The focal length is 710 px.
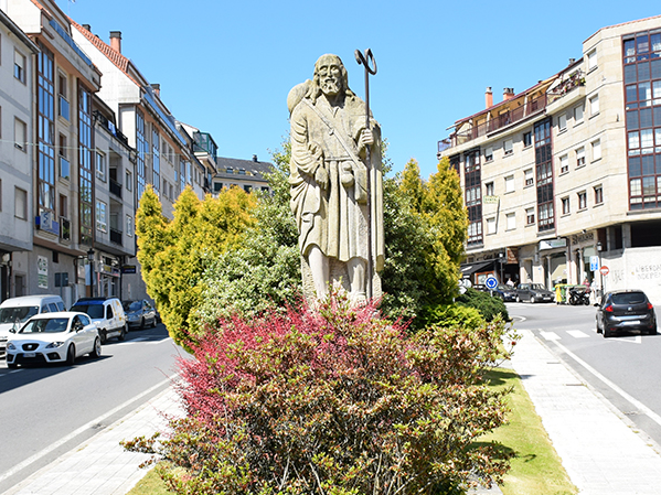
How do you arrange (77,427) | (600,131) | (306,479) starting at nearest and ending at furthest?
(306,479) → (77,427) → (600,131)

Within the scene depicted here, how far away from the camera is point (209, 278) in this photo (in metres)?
11.9

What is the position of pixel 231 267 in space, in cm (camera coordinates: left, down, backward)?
(161, 32, -1146)

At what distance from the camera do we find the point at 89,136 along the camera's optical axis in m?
43.1

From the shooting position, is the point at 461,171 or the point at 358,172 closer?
the point at 358,172

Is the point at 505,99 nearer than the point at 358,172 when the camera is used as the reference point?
No

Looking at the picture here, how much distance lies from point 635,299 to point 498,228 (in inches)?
1546

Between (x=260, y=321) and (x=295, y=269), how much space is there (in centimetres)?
416

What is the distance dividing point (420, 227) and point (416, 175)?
19.0 ft

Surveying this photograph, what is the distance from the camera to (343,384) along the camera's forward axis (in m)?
4.76

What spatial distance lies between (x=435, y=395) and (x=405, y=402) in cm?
32

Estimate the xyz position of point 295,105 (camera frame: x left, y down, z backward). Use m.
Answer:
(0.43, -1.74, -8.66)

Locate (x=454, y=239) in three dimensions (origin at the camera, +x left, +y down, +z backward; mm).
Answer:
(-3455, -216, -19903)

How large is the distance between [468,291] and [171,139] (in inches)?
1836

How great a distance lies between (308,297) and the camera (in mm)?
8395

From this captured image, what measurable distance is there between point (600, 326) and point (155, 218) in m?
15.7

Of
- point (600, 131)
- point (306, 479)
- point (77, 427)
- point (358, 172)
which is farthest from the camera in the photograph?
point (600, 131)

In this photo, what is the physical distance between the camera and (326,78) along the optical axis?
8.40m

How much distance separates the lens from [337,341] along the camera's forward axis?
510cm

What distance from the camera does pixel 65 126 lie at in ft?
127

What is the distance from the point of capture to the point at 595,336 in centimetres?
2398

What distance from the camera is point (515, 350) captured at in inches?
797

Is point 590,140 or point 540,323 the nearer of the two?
point 540,323
